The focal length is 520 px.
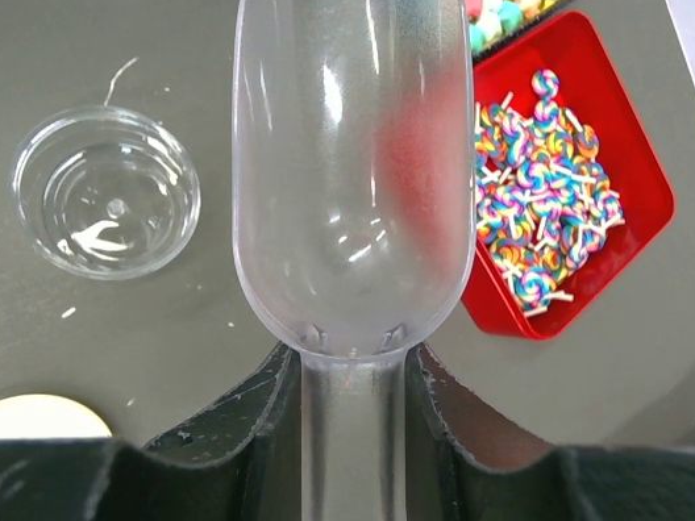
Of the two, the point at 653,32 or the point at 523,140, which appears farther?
the point at 653,32

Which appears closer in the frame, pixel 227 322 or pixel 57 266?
pixel 57 266

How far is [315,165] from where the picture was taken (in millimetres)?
121

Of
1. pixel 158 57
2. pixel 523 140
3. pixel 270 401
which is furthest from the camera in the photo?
pixel 523 140

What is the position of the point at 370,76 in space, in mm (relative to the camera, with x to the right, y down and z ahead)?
(5, -42, 119)

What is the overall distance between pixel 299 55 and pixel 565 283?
339 mm

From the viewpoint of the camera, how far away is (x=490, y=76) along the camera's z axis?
0.399 meters

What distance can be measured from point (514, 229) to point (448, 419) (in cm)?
31.8

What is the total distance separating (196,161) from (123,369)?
13.2 cm

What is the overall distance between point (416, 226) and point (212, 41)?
265 mm

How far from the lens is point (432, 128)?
0.124m

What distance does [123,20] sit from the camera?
31.2 centimetres

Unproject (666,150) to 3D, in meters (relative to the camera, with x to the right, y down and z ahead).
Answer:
(0.311, -0.107, 0.486)

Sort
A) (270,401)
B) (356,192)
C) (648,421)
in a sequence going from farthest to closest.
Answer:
(648,421)
(356,192)
(270,401)

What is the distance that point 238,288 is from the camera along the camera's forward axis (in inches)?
12.97

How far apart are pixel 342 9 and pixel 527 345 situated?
1.144ft

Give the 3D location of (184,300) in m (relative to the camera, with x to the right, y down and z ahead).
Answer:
(-0.098, 0.025, 0.317)

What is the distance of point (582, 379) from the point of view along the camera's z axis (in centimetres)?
43.0

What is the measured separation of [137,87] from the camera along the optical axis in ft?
1.028

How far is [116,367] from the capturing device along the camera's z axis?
0.988 ft

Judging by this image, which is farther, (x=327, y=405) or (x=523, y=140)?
(x=523, y=140)

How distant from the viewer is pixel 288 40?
12.0 cm
